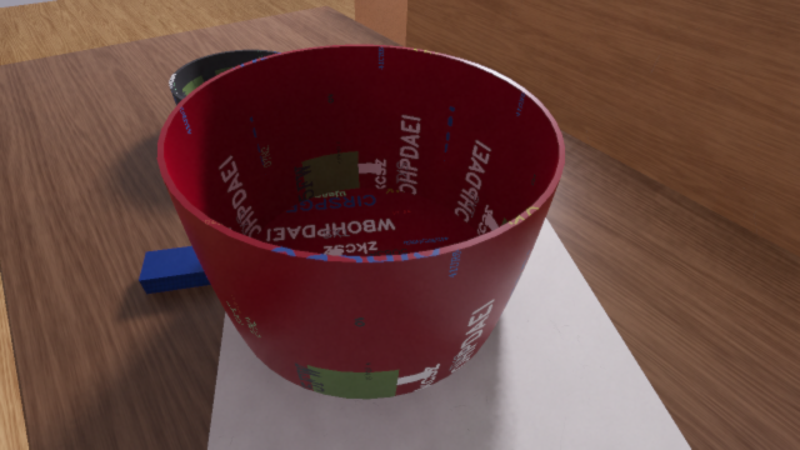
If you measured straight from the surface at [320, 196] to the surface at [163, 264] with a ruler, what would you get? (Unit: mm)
139 mm

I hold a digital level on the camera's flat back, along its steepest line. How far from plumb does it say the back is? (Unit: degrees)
43 deg

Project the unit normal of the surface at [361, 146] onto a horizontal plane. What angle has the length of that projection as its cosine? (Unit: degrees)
4 deg

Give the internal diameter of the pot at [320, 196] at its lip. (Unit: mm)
214 mm

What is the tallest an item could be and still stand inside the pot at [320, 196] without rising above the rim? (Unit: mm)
130 mm

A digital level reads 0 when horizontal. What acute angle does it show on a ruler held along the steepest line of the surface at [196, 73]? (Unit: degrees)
88 deg

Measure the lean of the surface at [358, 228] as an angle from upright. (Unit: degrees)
90 deg

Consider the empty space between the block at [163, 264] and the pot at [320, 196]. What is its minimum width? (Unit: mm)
12 mm

